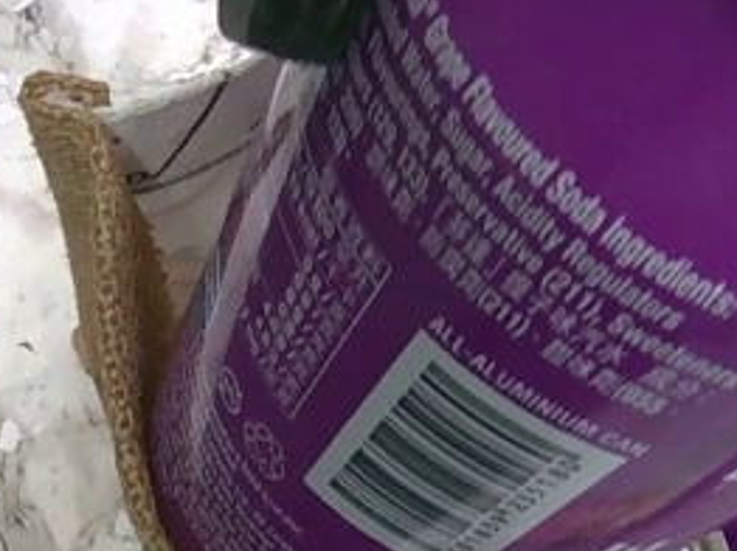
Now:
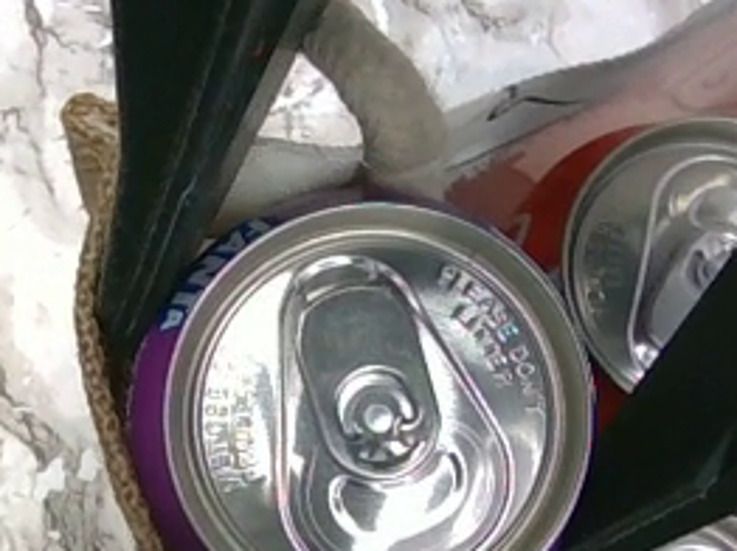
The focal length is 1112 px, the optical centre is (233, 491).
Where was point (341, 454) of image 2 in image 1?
moved
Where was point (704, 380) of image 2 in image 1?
moved
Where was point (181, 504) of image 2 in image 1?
moved
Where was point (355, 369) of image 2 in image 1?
moved
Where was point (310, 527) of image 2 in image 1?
moved
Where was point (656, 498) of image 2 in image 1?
moved
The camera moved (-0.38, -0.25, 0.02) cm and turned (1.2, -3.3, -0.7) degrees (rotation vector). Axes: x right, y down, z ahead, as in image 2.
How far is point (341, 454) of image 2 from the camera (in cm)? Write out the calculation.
Same point in image 1: it moved, so can't triangulate
Estimated depth ≈ 14.1 cm
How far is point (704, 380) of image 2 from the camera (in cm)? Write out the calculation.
Same point in image 1: it moved, so can't triangulate
Estimated depth ≈ 13.6 cm
